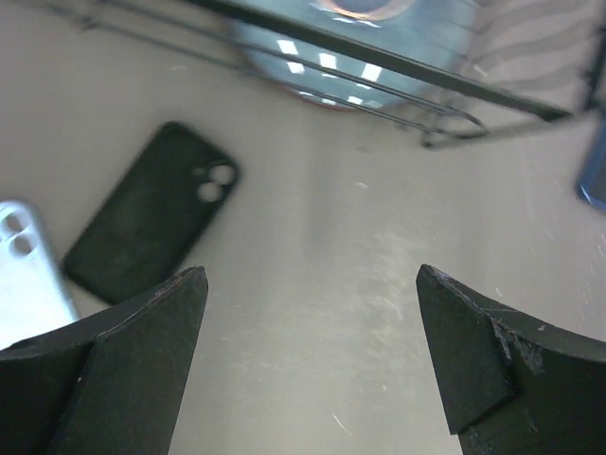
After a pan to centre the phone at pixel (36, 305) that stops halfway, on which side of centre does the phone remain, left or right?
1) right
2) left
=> 2
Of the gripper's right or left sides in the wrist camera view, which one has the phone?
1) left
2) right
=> 1
